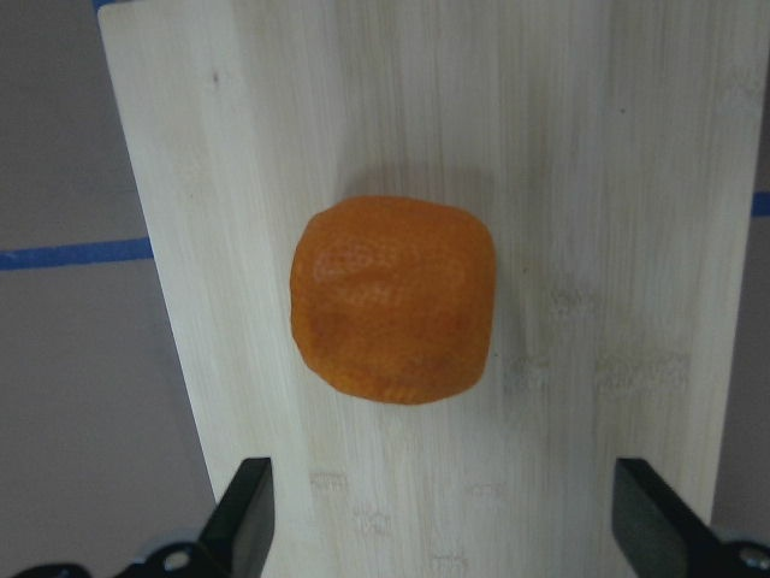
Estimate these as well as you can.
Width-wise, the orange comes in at 6 centimeters.
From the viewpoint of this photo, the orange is 17 centimeters away.
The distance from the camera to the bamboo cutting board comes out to 20 centimeters.
